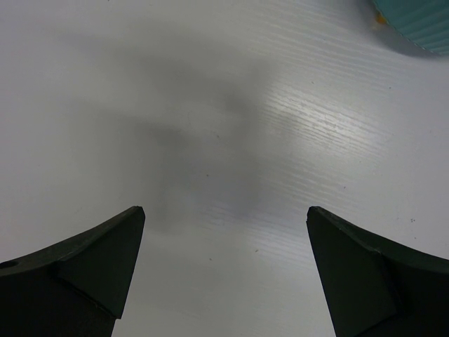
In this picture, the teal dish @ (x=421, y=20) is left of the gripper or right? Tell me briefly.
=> From what I can see, right.
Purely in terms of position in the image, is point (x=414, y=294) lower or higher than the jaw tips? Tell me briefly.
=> In the image, point (x=414, y=294) appears lower than the jaw tips.
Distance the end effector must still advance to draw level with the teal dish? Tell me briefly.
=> 7.4 cm forward.
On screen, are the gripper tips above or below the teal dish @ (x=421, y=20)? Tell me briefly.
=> In the picture, the gripper tips are below the teal dish @ (x=421, y=20).
